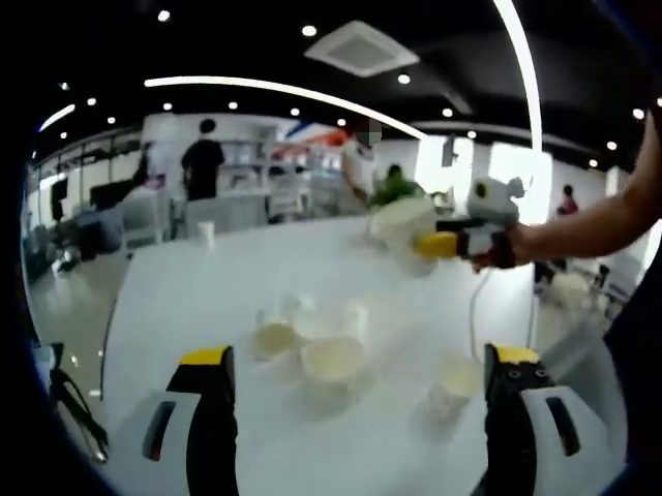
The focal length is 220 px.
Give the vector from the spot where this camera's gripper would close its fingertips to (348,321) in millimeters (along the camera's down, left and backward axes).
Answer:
(66, 4, -242)

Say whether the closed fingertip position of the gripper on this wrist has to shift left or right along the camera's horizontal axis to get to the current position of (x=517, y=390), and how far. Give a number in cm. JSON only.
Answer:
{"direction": "right", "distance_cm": 6.5}

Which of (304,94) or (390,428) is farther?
(304,94)

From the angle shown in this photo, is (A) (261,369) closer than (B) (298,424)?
No

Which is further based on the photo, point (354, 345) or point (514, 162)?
point (514, 162)

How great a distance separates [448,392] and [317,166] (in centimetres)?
562.7

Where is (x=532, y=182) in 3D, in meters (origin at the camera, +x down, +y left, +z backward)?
(-0.930, -2.341, -2.036)

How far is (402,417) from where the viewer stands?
0.792ft

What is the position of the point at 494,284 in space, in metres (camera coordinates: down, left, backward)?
(0.113, -0.526, -0.683)

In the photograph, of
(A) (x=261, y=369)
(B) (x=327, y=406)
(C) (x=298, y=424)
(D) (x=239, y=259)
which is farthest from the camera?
(D) (x=239, y=259)

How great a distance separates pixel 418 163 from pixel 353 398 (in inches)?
237.63

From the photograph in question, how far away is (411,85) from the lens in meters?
2.91

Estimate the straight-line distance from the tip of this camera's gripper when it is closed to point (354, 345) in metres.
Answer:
0.17

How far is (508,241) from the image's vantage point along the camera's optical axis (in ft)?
0.81

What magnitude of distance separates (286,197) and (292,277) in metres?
2.56

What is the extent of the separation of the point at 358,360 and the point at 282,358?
15.0 centimetres

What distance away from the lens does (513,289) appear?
0.65 metres

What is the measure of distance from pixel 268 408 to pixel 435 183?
19.232 feet

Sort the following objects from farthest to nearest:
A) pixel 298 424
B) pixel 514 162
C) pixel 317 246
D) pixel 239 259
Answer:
pixel 514 162, pixel 317 246, pixel 239 259, pixel 298 424

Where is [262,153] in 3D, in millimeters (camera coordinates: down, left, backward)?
(-2346, 2093, -4462)

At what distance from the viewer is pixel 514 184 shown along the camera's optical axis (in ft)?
0.77

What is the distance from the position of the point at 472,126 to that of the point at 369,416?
5.26m

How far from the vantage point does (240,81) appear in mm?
2322

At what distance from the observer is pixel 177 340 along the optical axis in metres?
0.30

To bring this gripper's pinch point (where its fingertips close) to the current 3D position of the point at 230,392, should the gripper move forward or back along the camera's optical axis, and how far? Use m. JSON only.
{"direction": "back", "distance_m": 0.047}

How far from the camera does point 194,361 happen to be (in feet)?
0.26

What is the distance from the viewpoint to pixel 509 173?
12.648ft
